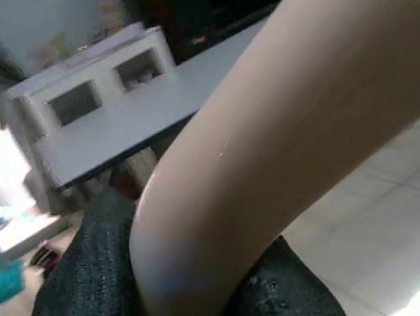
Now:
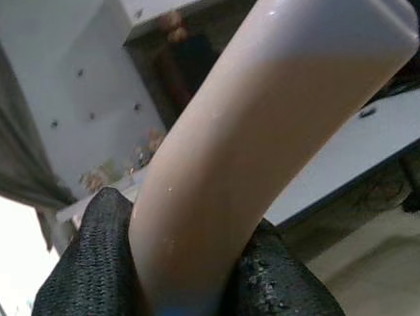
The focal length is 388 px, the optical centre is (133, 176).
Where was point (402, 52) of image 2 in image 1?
on the gripper
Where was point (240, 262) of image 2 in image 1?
on the gripper
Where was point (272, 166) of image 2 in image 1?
on the gripper
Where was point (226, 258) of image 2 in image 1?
on the gripper
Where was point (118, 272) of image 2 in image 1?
on the gripper
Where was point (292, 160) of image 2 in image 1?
on the gripper
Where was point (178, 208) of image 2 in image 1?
moved
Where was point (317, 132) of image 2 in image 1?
on the gripper
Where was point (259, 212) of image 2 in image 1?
on the gripper
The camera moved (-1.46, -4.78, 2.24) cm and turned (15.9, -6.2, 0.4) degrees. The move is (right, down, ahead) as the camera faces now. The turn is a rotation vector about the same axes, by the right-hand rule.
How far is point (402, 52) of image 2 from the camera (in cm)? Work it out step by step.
In image 1: it moves with the camera, so can't triangulate
Depth by eye ≈ 6.2 cm
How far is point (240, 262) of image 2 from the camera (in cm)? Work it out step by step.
In image 1: it moves with the camera, so can't triangulate
Depth by eye ≈ 6.8 cm
